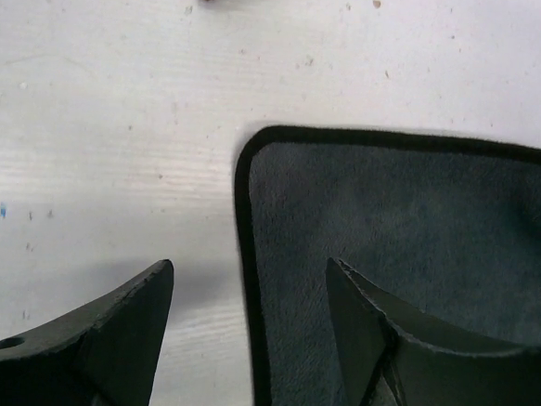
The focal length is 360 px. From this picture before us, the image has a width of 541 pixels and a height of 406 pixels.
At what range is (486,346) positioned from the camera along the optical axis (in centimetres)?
6.3

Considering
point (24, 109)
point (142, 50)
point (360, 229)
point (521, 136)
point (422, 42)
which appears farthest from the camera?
point (521, 136)

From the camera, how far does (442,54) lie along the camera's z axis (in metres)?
0.26

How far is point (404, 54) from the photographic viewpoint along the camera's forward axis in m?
0.25

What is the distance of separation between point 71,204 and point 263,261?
0.335 ft

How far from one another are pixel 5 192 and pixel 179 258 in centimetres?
8.4

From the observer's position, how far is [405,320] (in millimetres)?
84

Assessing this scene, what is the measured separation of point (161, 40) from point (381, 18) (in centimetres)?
14.8

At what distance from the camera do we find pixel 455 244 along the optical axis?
263 millimetres

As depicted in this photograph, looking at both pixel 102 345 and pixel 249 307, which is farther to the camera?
pixel 249 307

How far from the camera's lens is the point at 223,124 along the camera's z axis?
0.20m

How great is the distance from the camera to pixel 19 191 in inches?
6.35

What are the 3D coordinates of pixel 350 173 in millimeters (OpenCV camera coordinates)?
(51, -19, 230)

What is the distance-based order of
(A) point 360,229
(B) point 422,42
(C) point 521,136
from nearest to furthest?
(A) point 360,229, (B) point 422,42, (C) point 521,136

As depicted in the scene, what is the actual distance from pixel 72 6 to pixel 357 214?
0.624 ft

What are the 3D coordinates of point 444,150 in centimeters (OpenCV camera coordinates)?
(12.7, -3.8, 26.1)

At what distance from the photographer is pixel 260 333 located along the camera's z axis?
8.07 inches

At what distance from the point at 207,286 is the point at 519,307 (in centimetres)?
25.6

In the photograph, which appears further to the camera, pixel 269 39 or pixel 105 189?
pixel 269 39

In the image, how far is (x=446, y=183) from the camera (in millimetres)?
261

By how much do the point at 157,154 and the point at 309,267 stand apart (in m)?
0.11

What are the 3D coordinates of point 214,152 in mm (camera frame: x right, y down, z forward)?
(-30, -27, 197)
